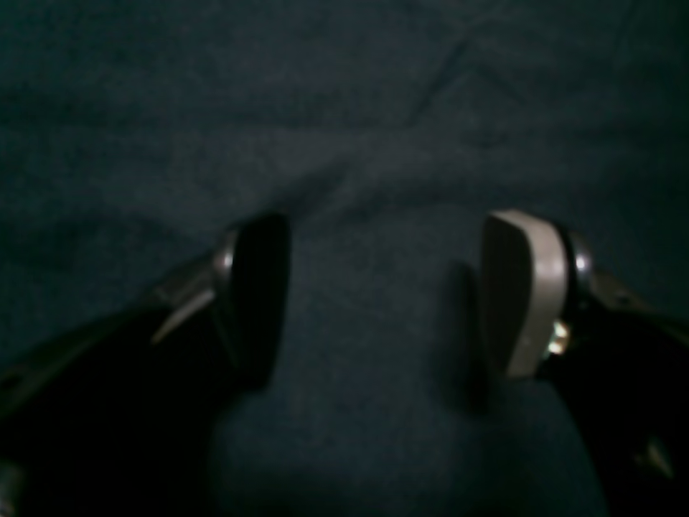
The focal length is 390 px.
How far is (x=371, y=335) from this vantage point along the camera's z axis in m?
0.126

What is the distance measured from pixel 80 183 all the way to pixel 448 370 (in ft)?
0.417

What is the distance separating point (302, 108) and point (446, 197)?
59 mm

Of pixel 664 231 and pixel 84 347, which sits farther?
pixel 664 231

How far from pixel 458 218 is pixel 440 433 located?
7.3cm

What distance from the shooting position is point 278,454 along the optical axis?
0.118 meters

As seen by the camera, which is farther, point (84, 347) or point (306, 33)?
point (306, 33)

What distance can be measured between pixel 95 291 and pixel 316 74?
0.322 feet

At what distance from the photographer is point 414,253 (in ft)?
0.433

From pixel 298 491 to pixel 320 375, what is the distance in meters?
0.034

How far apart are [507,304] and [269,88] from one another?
106 mm

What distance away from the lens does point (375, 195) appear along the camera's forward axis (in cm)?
13.4

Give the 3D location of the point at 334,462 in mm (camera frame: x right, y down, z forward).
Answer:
(-3, 62, 119)

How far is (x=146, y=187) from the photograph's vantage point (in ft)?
0.416

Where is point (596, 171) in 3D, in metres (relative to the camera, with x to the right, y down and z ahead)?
(0.105, -0.036, 0.152)

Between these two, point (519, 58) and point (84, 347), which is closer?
point (84, 347)

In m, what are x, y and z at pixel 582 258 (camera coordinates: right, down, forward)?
(0.046, 0.000, 0.071)

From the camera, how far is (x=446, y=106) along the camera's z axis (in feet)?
0.475

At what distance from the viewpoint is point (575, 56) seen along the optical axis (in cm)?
15.6

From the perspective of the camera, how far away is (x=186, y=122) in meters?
0.131

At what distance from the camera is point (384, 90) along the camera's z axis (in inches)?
5.56
